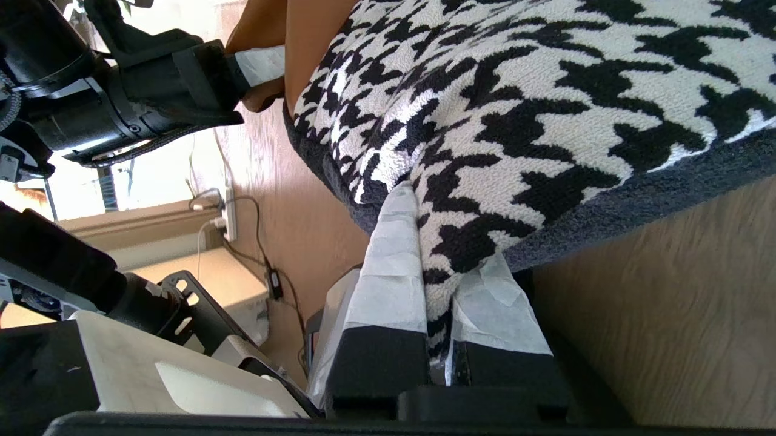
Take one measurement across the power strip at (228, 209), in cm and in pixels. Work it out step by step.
Physical size: about 20.6 cm
Opposite edges: (226, 186), (231, 241)
Apparent size = sqrt((231 - 226)^2 + (241 - 186)^2) = 55 px
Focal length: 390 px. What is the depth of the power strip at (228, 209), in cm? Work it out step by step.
Depth = focal length * physical size / apparent size = 390 * 20.6 / 55 = 146.1 cm
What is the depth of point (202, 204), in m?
1.51
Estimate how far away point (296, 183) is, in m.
1.09
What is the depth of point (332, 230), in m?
1.00
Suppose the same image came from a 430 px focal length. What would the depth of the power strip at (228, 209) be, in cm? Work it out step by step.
Depth = focal length * physical size / apparent size = 430 * 20.6 / 55 = 161.1 cm
